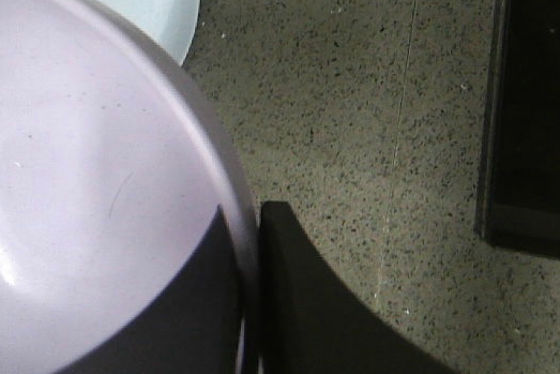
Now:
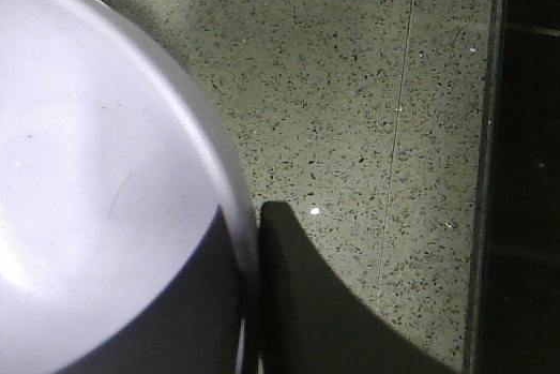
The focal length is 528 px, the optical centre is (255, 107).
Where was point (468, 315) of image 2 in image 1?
[482, 163]
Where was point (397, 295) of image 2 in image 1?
[415, 146]
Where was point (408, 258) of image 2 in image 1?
[426, 114]
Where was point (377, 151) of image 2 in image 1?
[397, 20]
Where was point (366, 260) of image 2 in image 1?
[386, 116]
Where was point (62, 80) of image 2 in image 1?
moved
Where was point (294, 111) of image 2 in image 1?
out of view
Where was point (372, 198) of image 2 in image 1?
[392, 62]
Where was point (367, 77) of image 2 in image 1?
out of view
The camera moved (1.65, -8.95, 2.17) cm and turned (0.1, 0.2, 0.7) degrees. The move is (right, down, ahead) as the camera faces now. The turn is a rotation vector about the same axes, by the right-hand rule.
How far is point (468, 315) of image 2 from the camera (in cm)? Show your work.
In image 1: (482, 163)
Lens distortion: small
Corrected for the turn = (482, 163) rotated by (-0.1, -0.2, -0.7) degrees = (481, 161)
Disparity in y = 161 − 315 = -154 px
Pixels from centre = 161 − 107 = 54 px
Depth = (focal length × move down − pixels from centre × move ahead) / disparity = (528 × (-8.95) − 54 × 2.17) / (-154) = (-4725.6 − 117.18) / (-154) = -4842.78 / (-154) = 31.4 cm
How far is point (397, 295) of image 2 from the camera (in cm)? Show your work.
In image 1: (415, 146)
Lens distortion: small
Corrected for the turn = (415, 146) rotated by (-0.1, -0.2, -0.7) degrees = (413, 145)
Disparity in y = 145 − 295 = -150 px
Pixels from centre = 145 − 107 = 38 px
Depth = (focal length × move down − pixels from centre × move ahead) / disparity = (528 × (-8.95) − 38 × 2.17) / (-150) = (-4725.6 − 82.46) / (-150) = -4808.06 / (-150) = 32.1 cm
